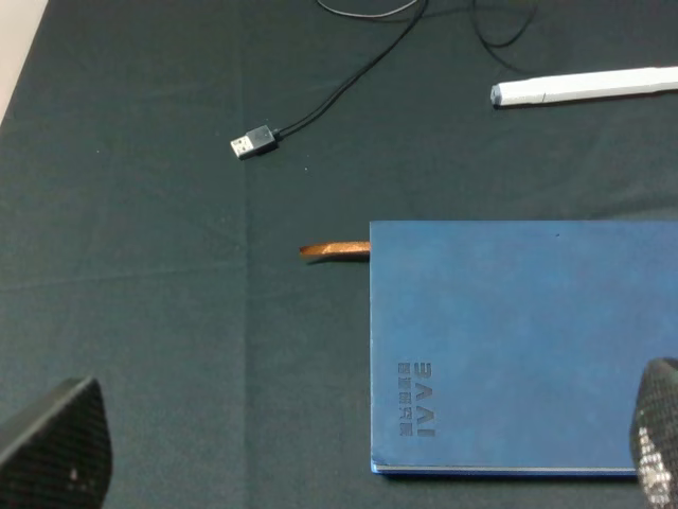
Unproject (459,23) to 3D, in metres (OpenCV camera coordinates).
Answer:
(0.095, -0.193, 0.535)

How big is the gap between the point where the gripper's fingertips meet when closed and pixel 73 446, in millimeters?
51

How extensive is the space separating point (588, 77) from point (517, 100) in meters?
0.054

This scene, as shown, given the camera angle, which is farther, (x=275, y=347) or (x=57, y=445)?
(x=275, y=347)

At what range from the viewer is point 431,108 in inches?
19.04

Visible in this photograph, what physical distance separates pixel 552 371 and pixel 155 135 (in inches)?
12.62

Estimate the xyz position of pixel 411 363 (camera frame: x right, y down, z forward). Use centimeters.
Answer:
(3.8, 5.9, 35.9)

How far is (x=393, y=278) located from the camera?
0.388m

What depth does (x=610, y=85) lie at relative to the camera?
0.471 m

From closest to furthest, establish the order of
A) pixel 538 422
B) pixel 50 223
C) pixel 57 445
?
pixel 57 445
pixel 538 422
pixel 50 223

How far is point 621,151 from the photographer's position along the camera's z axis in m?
0.454

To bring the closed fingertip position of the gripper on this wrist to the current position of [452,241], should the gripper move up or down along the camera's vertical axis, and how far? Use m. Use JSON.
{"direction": "up", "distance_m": 0.040}

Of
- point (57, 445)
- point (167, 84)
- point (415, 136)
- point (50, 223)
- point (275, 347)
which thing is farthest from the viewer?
point (167, 84)

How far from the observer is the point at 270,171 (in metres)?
0.455

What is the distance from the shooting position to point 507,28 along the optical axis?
1.738ft

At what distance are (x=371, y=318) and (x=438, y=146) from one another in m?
0.154

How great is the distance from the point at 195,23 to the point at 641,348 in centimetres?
42.3

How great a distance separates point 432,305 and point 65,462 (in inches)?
11.35

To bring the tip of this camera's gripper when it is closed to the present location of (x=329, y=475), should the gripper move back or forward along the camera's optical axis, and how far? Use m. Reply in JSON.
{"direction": "forward", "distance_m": 0.214}

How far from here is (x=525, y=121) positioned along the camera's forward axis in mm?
474

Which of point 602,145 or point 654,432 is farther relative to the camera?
point 602,145

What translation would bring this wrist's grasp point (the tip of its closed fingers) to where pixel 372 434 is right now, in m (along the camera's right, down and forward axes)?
(0.011, 0.063, 0.216)

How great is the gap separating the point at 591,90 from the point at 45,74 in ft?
1.377

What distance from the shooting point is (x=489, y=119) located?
0.476 metres

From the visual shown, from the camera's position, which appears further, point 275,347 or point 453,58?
point 453,58

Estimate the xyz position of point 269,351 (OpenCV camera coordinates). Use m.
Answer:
(-0.044, 0.055, 0.378)

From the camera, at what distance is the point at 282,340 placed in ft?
1.252
